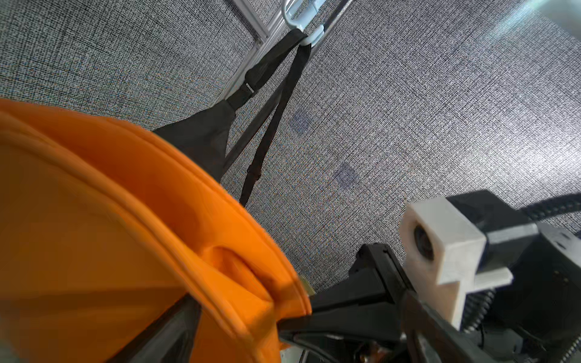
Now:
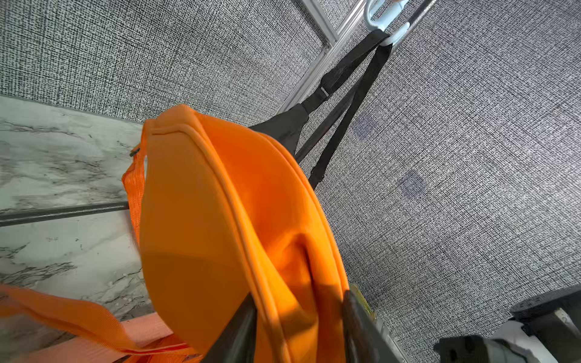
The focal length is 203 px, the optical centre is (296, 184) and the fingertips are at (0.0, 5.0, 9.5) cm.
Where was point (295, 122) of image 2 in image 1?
[221, 120]
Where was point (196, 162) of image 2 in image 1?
[51, 176]
